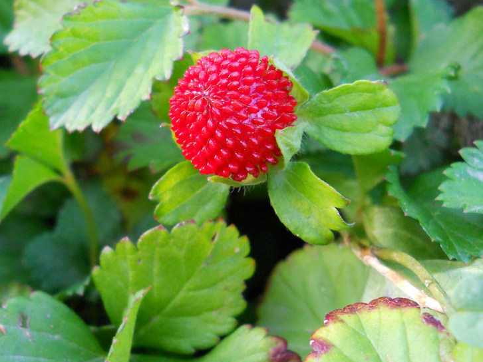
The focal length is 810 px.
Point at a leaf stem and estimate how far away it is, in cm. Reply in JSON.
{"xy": [86, 214], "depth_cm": 11.0}
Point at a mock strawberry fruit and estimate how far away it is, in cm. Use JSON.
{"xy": [231, 113], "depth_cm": 7.9}
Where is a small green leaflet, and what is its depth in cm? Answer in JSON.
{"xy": [177, 283], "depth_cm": 9.1}
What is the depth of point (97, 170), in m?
0.127
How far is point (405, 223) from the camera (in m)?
0.091
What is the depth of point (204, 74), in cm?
8.0
